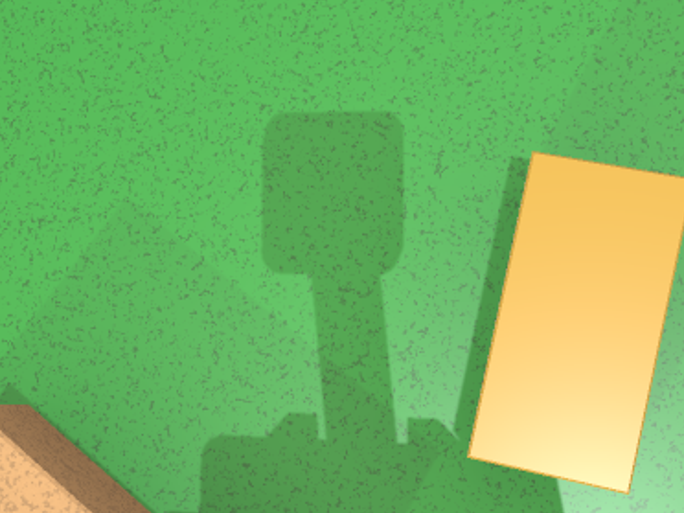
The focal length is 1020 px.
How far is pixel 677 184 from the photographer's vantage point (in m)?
0.210

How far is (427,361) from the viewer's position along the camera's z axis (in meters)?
0.239

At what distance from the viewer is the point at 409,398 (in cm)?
23.8

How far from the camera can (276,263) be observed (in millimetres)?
247

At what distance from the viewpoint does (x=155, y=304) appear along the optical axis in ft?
0.818

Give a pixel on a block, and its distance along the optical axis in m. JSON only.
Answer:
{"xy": [580, 320], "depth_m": 0.208}

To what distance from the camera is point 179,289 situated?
249 mm

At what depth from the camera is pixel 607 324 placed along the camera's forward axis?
0.207 meters
